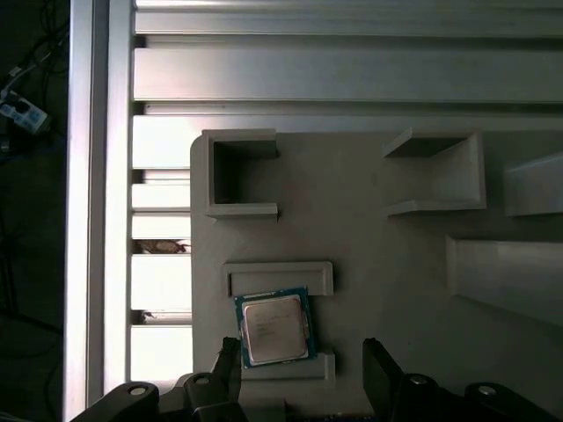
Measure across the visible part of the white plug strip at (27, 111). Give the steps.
Real size: about 7.2 cm
Edges: (19, 125), (32, 104)
Size in pixels = sqrt((32 - 19)^2 + (125 - 104)^2) = 25 px
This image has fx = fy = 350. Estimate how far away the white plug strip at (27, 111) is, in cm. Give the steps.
Depth = focal length * real size / size in pixels = 350 * 7.2 / 25 = 100.8 cm
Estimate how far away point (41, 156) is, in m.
1.033
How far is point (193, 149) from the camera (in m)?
0.194
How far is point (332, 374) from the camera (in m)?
0.177
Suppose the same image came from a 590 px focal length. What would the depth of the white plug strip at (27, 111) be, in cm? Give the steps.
Depth = focal length * real size / size in pixels = 590 * 7.2 / 25 = 169.9 cm
